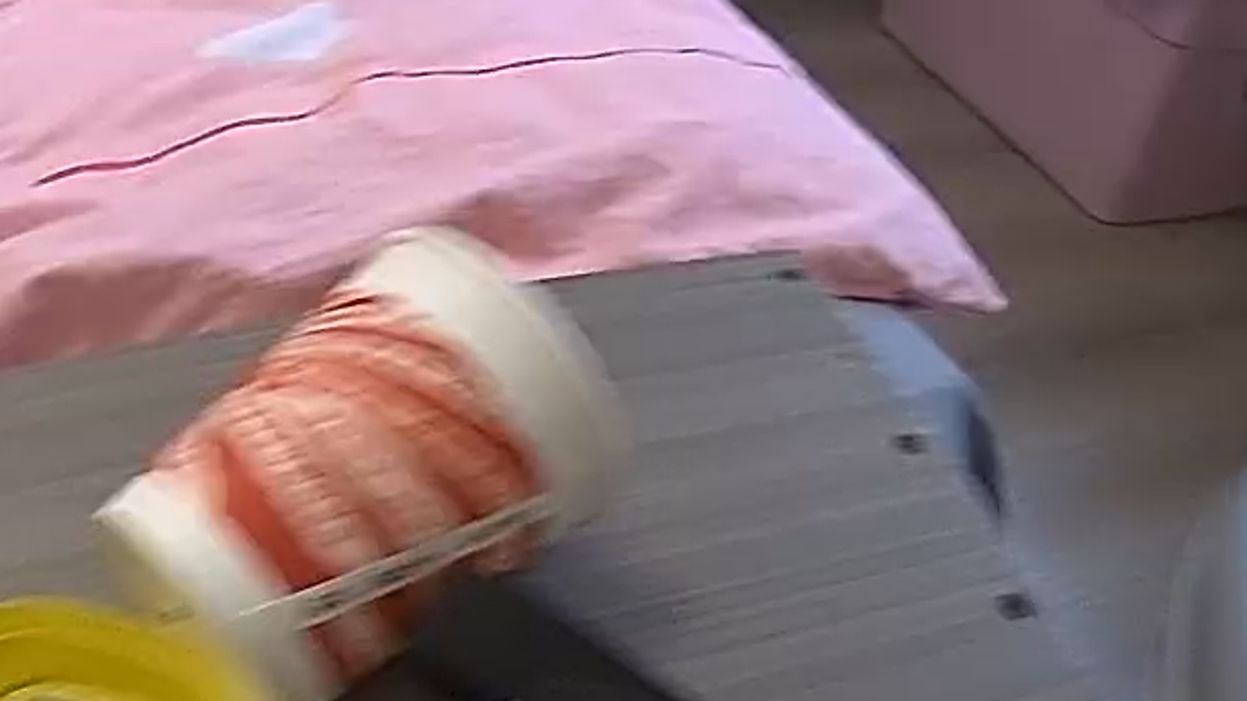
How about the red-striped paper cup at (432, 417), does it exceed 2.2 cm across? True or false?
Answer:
true
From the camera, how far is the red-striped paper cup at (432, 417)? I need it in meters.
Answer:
0.219 m or so.
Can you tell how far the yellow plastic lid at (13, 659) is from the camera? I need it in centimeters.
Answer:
I'd estimate 23.4 cm.
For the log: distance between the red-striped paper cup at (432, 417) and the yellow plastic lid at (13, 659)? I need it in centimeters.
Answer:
That's roughly 10.0 cm.
